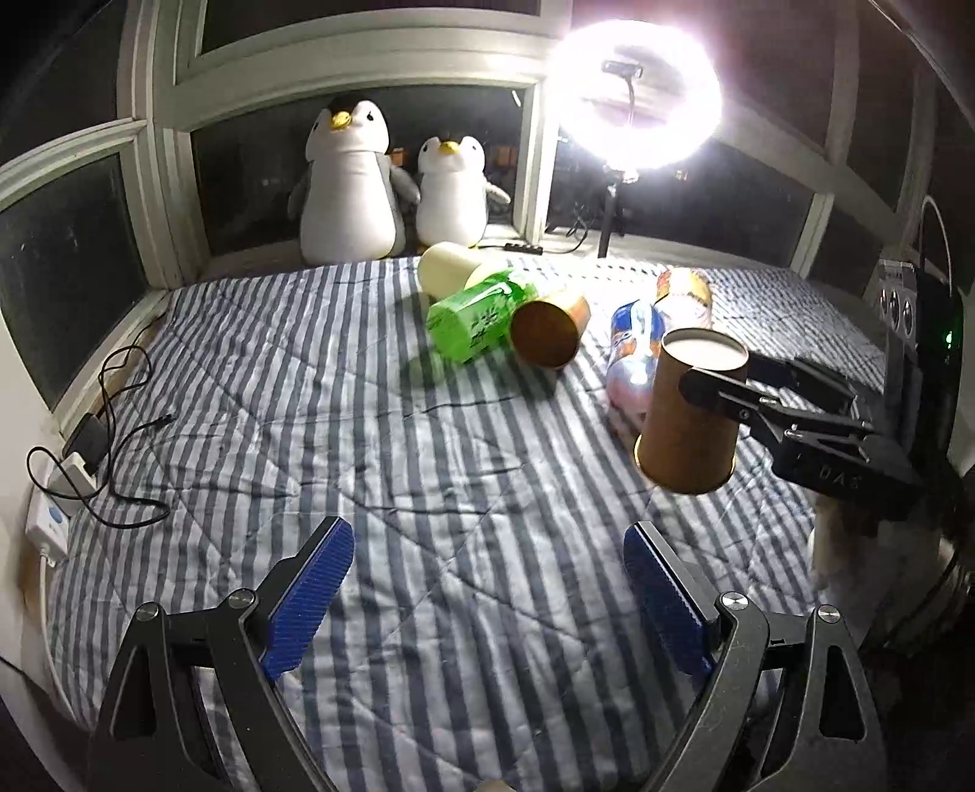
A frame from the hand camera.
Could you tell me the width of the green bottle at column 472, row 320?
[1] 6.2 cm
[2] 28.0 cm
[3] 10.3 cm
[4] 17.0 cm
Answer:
1
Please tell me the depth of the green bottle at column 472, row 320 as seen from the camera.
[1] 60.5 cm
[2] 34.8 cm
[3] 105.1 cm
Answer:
2
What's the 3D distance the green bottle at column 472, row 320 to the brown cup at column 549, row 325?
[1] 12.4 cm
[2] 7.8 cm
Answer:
2
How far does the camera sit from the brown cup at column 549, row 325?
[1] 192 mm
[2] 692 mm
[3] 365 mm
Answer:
3
